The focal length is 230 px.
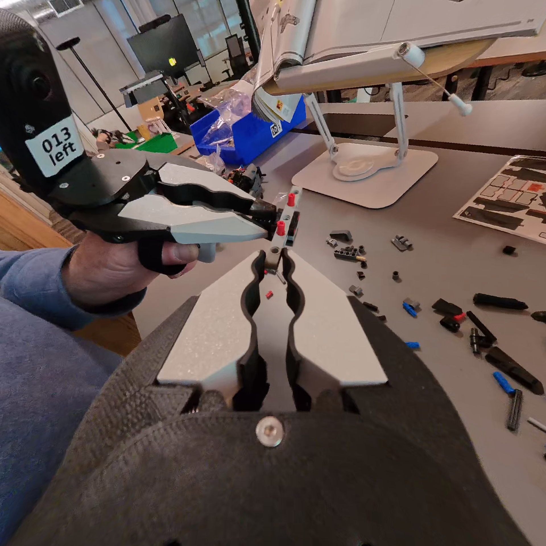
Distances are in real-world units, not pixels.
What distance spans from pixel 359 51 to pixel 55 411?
1.477ft

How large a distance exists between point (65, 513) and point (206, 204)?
179 millimetres

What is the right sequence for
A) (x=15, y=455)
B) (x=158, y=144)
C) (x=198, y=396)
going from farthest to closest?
1. (x=158, y=144)
2. (x=15, y=455)
3. (x=198, y=396)

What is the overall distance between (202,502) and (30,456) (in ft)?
0.562

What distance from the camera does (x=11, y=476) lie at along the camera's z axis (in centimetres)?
12.2

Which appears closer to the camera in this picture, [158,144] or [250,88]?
[250,88]

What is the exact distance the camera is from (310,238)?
1.199 ft

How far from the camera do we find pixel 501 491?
15.4 cm

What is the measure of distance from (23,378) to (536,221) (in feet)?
1.645

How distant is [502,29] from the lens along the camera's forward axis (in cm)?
19.9

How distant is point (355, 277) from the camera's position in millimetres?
294

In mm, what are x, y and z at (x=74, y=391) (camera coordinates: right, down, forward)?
(-155, 93, 179)

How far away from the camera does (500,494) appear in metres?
0.153

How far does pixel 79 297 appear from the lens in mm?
223

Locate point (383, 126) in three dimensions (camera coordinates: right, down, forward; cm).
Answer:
(24.8, -33.0, 51.5)

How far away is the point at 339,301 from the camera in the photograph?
0.300 feet

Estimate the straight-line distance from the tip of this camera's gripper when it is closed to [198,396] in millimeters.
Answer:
105

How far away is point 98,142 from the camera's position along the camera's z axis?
2381mm

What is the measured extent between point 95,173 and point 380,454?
0.232 metres

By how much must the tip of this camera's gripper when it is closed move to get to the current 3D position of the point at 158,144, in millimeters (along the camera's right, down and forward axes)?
(-858, -948, 1559)

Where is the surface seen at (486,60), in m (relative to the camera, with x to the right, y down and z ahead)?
(1.068, -1.065, 1.146)

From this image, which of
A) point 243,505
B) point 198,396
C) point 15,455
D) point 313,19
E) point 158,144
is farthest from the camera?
point 158,144

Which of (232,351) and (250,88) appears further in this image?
(250,88)

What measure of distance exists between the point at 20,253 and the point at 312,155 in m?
0.532

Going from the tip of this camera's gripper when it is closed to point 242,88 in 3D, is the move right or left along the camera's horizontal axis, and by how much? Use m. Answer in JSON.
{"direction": "left", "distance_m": 0.079}

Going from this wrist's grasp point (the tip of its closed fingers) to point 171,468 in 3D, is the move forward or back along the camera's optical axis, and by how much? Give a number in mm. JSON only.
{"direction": "back", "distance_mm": 109}

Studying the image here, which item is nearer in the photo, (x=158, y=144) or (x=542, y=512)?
(x=542, y=512)
